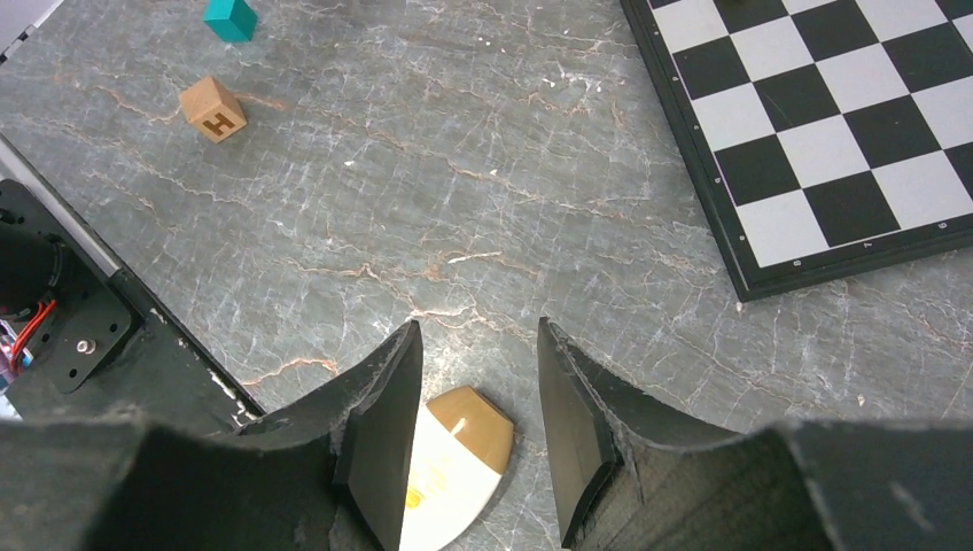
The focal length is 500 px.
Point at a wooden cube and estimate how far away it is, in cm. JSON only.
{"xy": [211, 106], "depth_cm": 35.4}
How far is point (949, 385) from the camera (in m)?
0.246
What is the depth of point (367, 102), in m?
0.363
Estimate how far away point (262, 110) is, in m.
0.382
